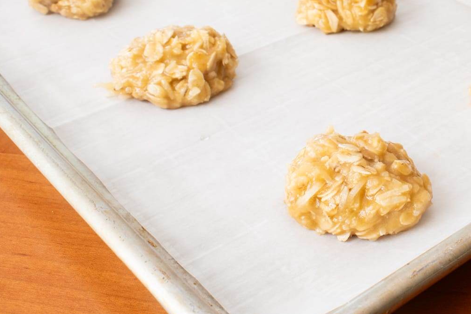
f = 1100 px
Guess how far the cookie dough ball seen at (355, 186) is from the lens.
around 0.363 metres
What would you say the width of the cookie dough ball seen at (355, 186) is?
around 0.048 metres
